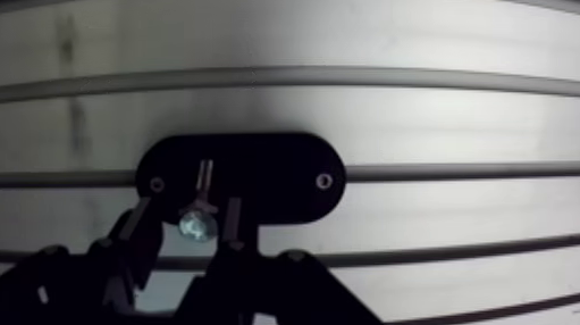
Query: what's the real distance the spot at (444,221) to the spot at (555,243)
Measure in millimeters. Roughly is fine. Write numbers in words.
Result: ninety-six millimetres
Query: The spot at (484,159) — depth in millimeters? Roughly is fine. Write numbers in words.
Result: two hundred twenty-five millimetres
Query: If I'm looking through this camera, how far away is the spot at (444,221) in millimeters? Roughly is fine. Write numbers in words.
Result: two hundred thirty-four millimetres
